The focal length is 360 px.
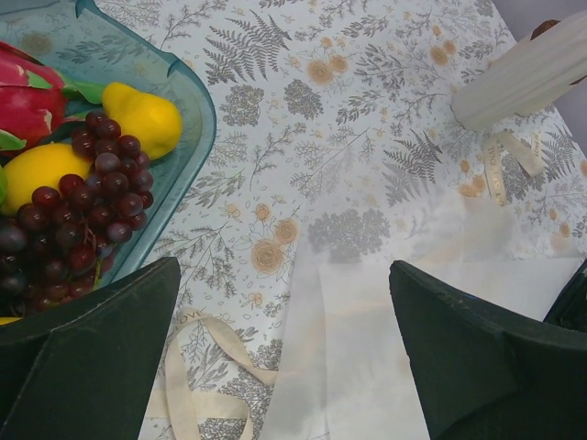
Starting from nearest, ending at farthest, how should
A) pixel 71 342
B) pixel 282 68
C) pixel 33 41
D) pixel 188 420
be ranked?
pixel 71 342, pixel 188 420, pixel 33 41, pixel 282 68

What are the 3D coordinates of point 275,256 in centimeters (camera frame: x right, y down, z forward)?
(-1.3, 4.0, 44.0)

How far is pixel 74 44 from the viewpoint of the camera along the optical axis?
15.94 inches

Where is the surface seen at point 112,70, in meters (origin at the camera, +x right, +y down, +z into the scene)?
(-0.192, -0.169, 0.393)

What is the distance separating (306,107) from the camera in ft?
1.660

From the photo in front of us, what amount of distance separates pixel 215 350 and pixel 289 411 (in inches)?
4.28

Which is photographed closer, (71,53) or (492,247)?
(71,53)

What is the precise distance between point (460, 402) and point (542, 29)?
63.4 cm

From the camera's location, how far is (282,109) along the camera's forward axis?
49.0 cm

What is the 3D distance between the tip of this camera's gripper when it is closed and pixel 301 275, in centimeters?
30.0

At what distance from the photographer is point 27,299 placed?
30.6 centimetres

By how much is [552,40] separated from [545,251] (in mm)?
351

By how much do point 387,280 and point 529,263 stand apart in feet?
0.996

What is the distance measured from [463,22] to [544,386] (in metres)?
0.816

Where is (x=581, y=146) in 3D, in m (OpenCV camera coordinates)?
(0.635, -0.166, 0.765)

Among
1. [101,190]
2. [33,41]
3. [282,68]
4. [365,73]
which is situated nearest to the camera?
[101,190]

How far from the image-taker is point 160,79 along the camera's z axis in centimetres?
36.9

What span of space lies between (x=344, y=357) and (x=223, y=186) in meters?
0.256

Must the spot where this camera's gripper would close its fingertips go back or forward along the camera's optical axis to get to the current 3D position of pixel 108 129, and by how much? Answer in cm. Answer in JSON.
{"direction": "forward", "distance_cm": 17.6}

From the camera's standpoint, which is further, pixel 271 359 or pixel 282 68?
pixel 282 68

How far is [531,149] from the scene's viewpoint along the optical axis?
0.684 m

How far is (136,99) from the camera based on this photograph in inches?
13.71

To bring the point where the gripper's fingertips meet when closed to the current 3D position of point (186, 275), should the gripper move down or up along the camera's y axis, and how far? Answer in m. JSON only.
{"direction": "down", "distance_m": 0.039}

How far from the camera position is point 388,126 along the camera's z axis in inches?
21.92

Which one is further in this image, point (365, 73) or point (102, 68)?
point (365, 73)

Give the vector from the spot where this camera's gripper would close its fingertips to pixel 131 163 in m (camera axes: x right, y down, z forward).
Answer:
(-0.140, -0.073, 0.178)

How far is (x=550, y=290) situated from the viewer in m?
0.615
